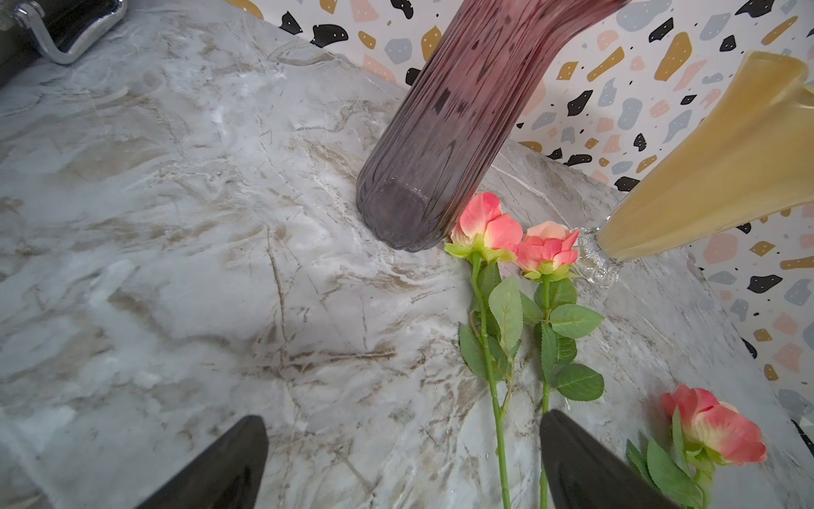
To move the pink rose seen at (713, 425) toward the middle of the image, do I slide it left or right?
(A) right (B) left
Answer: B
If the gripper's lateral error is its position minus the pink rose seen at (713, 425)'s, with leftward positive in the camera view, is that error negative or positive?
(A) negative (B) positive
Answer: B
